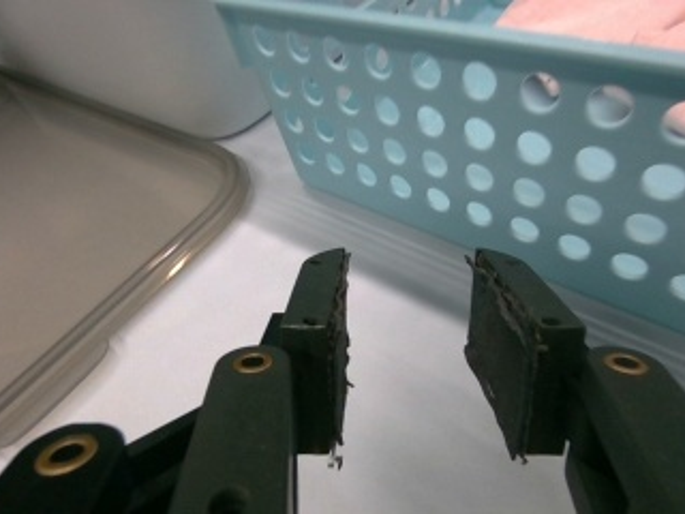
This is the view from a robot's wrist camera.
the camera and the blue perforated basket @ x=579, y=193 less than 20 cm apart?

Yes

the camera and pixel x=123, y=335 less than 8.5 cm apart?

No

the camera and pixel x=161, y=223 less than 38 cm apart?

Yes

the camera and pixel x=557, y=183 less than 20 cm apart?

Yes

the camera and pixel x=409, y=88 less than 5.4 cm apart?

No

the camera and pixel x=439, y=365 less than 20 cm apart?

Yes

